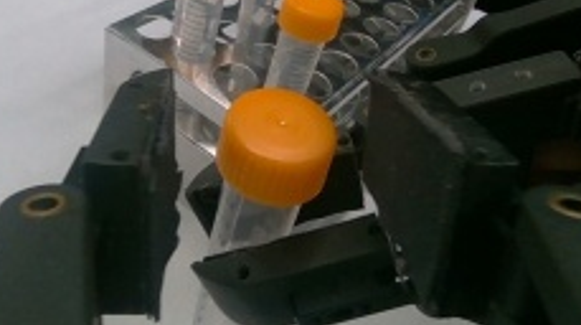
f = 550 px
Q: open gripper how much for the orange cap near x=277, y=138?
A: 2 centimeters
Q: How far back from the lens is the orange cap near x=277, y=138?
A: 10 centimeters
